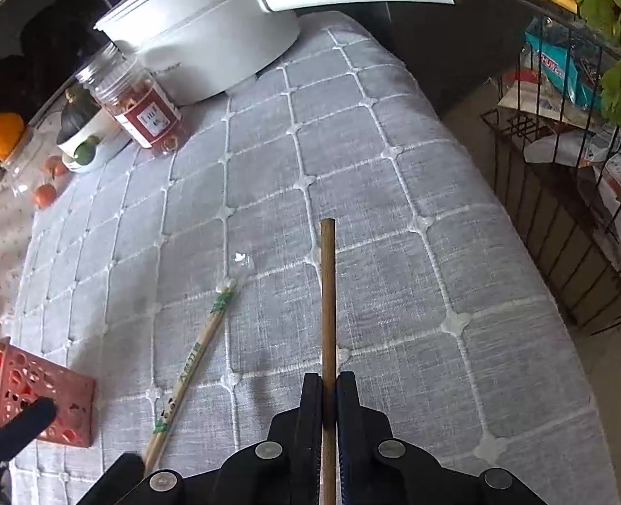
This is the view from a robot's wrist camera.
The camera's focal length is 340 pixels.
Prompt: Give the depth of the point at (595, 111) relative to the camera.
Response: 18.6cm

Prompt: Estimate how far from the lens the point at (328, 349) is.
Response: 12.0cm

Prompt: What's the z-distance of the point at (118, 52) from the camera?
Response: 29.6cm

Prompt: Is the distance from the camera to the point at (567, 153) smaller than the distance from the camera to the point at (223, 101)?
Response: yes

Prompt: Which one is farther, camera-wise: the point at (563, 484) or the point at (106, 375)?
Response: the point at (106, 375)

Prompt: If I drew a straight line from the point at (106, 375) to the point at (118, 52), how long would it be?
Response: 34.0cm

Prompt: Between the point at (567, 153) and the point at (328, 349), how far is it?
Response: 30.0cm

